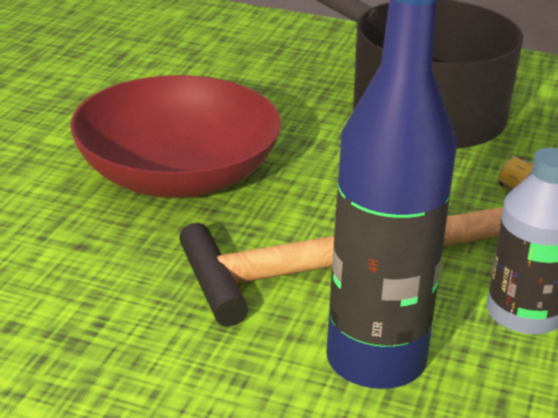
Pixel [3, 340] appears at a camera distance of 79.7 cm.
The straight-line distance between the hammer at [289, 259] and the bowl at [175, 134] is 25.4 cm.
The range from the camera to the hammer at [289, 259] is 86.1 cm.
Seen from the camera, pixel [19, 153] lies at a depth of 103.4 cm.
